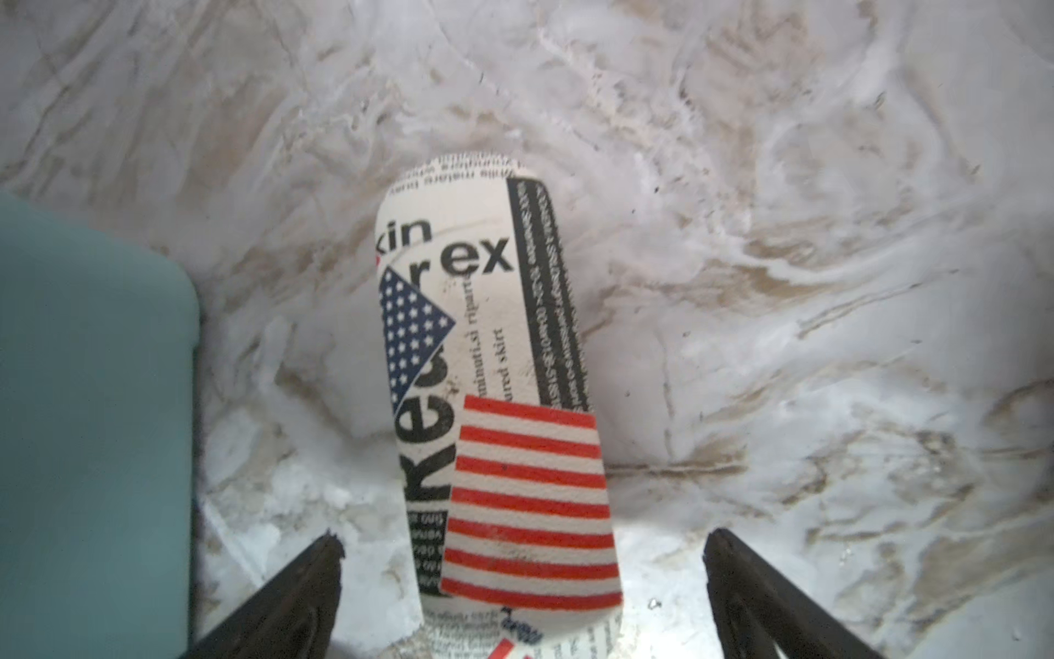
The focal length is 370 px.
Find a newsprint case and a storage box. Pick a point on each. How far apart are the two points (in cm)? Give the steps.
Newsprint case: pixel (485, 354), depth ≈ 11.1 cm
Storage box: pixel (85, 428), depth ≈ 10.9 cm
Gap in the image plane ≈ 12.0 cm
Depth gap = 11.1 - 10.9 = 0.2 cm
Total distance = sqrt(gap in the image plane^2 + depth gap^2) = sqrt(12.0^2 + 0.2^2) = 12.0 cm
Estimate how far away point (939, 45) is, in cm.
12.7
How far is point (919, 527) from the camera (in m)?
0.119
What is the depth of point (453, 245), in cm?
11.5
